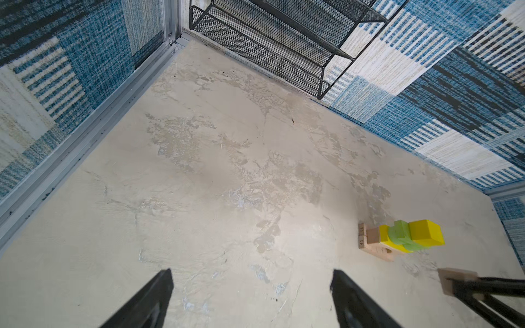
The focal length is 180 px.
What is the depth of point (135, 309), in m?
0.07
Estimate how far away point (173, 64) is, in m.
0.44
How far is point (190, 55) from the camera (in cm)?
46.9
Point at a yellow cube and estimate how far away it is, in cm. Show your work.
Location: (425, 230)
Opposite edges: (424, 220), (429, 246)
Size in the image = √((429 - 424)² + (246 - 220)²) = 26 px
Real size ≈ 4.2 cm
Depth = focal length · real size / size in the image = 180 · 4.2 / 26 = 29.1 cm
